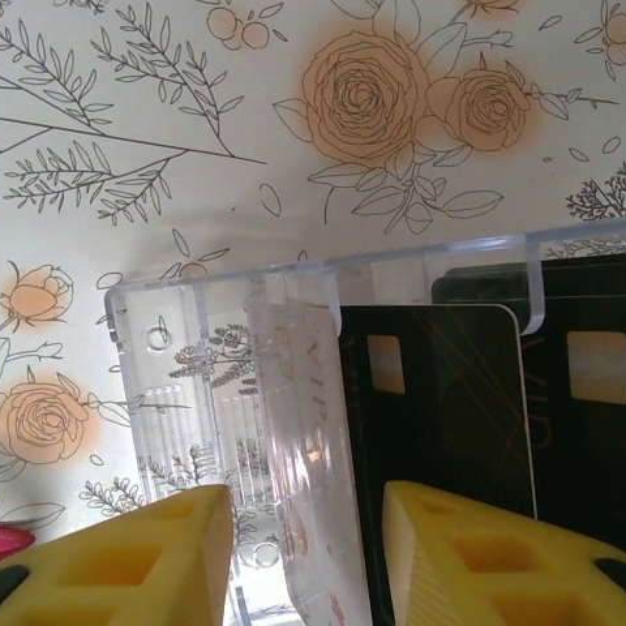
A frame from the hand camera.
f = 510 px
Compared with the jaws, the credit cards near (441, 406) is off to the right.
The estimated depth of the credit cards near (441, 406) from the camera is 8.8 centimeters.
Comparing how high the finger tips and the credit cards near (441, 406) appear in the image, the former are lower.
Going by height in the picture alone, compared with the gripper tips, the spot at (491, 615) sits lower.
